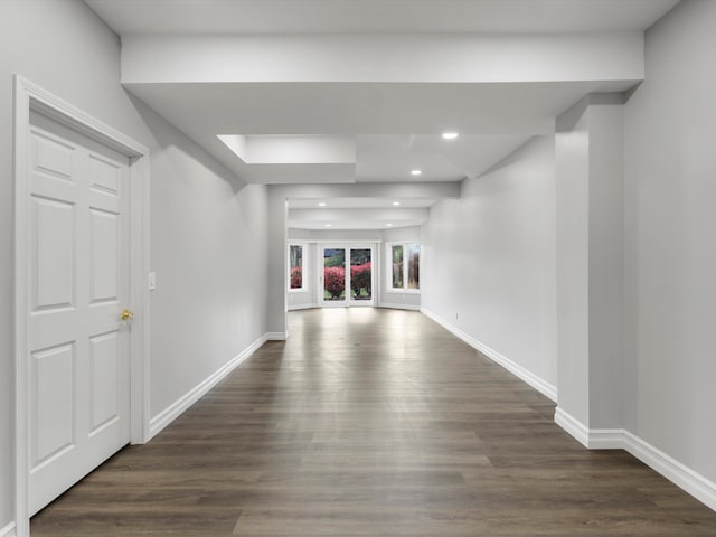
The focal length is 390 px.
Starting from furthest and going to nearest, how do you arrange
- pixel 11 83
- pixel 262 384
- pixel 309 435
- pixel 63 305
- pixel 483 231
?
pixel 483 231 → pixel 262 384 → pixel 309 435 → pixel 63 305 → pixel 11 83

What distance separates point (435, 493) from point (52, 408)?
2.01 metres

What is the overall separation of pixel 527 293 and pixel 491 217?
1.42 m

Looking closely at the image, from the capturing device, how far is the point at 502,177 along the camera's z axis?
4734mm

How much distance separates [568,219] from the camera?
2.80 m

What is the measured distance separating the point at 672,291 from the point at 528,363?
2.06 m

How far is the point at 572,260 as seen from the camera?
2.76 meters

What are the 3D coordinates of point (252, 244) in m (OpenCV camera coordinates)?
(-1.47, -0.34, 5.46)

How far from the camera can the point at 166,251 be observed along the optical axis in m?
2.98

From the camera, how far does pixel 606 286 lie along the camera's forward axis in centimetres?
257

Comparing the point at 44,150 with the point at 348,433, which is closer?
the point at 44,150

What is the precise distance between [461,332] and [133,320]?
5.24 metres

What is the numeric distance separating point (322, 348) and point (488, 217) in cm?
301

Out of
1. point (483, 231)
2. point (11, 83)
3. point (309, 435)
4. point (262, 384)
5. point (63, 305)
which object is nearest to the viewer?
point (11, 83)

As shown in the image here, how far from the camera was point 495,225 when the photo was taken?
16.4ft

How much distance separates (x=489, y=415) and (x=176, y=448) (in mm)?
2337

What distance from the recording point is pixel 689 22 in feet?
6.81

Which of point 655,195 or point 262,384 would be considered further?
point 262,384

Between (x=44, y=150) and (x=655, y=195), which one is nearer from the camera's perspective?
(x=44, y=150)

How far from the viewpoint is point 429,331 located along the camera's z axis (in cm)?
742

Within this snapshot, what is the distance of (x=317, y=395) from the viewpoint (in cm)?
364

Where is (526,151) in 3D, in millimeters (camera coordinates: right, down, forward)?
(1750, -1215, 4070)

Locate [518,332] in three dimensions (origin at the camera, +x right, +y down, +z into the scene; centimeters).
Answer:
(177, 71, 431)
